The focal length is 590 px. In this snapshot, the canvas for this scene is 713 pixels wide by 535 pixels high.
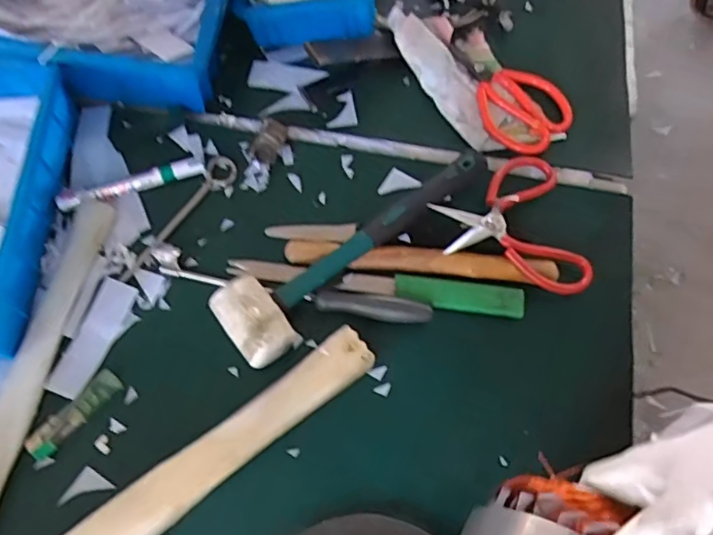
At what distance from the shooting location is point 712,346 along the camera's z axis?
1291 mm

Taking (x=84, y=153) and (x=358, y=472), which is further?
(x=84, y=153)

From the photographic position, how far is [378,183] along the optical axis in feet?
1.94

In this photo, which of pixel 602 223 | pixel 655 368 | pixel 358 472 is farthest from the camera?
pixel 655 368

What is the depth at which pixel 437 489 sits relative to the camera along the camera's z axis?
50.3 cm

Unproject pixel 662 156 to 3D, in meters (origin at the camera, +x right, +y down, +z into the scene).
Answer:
(0.724, -0.262, 1.414)

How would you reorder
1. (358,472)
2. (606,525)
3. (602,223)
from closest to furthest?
(606,525) < (358,472) < (602,223)

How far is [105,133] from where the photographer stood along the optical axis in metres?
0.58

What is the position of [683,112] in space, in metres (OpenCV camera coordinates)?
(0.802, -0.381, 1.466)

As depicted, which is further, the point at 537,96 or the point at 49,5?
the point at 537,96

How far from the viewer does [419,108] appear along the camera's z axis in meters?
0.61

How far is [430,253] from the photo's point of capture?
1.786 ft

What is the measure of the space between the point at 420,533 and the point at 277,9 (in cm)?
49.7

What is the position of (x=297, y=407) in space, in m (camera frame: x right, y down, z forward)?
(-0.049, 0.115, 0.489)

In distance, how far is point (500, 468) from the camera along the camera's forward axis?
0.50 m

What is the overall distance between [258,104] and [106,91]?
150 millimetres

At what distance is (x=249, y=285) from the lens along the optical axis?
0.50m

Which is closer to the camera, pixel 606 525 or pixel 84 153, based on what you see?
pixel 606 525

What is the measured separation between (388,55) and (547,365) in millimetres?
341

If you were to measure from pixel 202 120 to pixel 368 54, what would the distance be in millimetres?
181

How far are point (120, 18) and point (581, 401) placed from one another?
54.3 centimetres

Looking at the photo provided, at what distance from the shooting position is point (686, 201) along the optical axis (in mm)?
1366

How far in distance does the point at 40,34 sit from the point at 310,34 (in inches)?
9.98
